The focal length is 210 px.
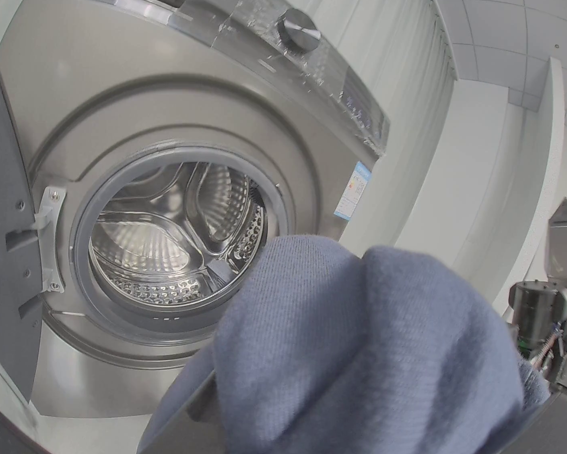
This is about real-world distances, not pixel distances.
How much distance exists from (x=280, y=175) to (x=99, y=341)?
37.3cm

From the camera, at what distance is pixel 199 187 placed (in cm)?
51.0

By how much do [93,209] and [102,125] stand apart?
3.39 inches

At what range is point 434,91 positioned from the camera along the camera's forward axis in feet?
5.407

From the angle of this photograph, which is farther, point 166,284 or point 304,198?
point 166,284

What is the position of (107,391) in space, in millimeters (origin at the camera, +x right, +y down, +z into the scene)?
(-323, 308, 242)

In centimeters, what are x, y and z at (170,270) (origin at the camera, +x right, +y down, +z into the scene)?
(-33.1, 12.8, 55.2)

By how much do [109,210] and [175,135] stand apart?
365mm

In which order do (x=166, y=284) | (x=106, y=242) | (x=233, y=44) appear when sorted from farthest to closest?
(x=166, y=284) → (x=106, y=242) → (x=233, y=44)

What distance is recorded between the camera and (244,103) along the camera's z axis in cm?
22.4

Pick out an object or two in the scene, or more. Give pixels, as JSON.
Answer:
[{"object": "cloth", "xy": [362, 361]}]

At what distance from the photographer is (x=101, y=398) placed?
9.33 inches

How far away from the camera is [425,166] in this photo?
6.855ft

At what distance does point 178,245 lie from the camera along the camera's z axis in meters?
0.549

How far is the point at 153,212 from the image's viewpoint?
47.0 cm

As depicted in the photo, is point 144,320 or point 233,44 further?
point 144,320

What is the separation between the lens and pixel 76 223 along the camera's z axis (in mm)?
160

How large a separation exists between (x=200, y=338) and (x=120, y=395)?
22.0cm
